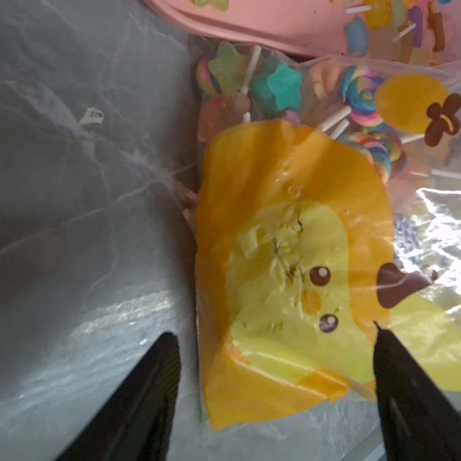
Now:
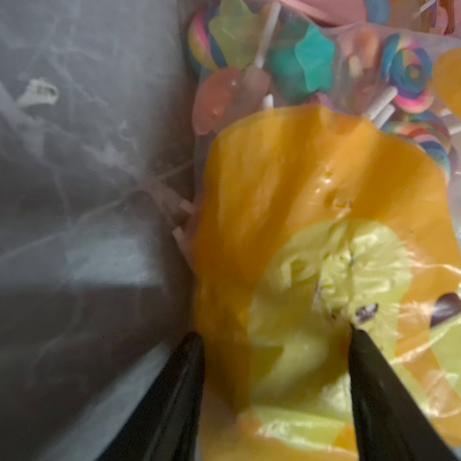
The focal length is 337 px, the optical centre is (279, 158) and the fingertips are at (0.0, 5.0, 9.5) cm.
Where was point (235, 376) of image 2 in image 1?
[221, 312]
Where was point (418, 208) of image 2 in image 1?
[353, 193]
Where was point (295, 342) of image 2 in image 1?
[260, 288]
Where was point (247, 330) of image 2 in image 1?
[226, 276]
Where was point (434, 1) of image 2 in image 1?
[416, 25]
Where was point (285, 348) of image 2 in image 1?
[253, 292]
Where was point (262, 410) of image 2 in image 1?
[239, 338]
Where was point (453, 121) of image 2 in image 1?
[399, 131]
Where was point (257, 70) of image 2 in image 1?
[242, 96]
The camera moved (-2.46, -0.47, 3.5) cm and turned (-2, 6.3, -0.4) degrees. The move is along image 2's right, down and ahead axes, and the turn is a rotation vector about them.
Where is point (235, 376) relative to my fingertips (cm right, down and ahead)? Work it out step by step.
In image 1: (221, 312)
Lens distortion: small
Corrected for the turn = (221, 312) rotated by (2, -6.3, 0.4) degrees = (182, 301)
Shift in y = 301 - 376 = -75 px
Pixels from centre = 301 - 158 = 143 px
Depth = (focal length × move down - pixels from centre × move ahead) / shift = (337 × (-0.47) - 143 × 3.5) / (-75) = (-158.39 - 500.5) / (-75) = -658.89 / (-75) = 8.8 cm
Right of the camera ≈ -1.1 cm
Down from the camera ≈ 5.3 cm
From the fingertips = (right, down, depth) - fingertips = (-1.1, 5.3, 8.8) - (0.0, 5.0, 9.5) = (-1.1, 0.3, -0.7) cm
Between the fingers? yes
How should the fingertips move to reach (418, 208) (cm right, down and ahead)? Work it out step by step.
In image 1: (353, 193)
Lens distortion: small
Corrected for the turn = (353, 193) rotated by (2, -6.3, 0.4) degrees = (315, 181)
Shift in x = 315 - 418 = -103 px
Pixels from centre = 315 - 279 = 36 px
Depth = (focal length × move right - pixels from centre × move ahead) / shift = (337 × (-2.46) - 36 × 3.5) / (-103) = (-829.02 - 126) / (-103) = -955.02 / (-103) = 9.3 cm
Right of the camera = (x - centre x) × depth / focal length = (418 - 279) × 9.3 / 337 = 3.8 cm
Down from the camera = (y - centre y) × depth / focal length = (208 - 158) × 9.3 / 337 = 1.4 cm
From the fingertips = (right, down, depth) - fingertips = (3.8, 1.4, 9.3) - (0.0, 5.0, 9.5) = (3.8, -3.6, -0.2) cm
Between the fingers? no
